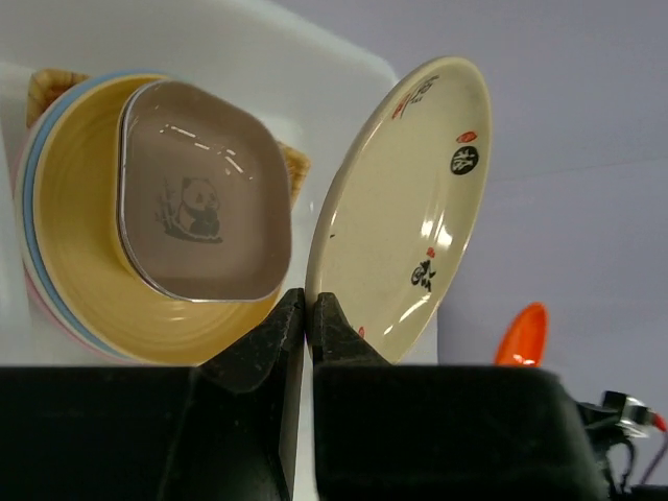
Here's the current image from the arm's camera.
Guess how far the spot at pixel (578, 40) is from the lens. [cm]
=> ~41.4 cm
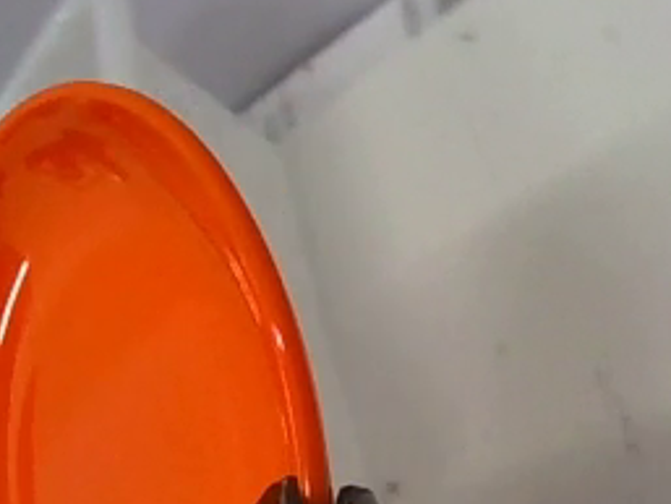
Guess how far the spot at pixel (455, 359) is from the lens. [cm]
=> ~41.1 cm
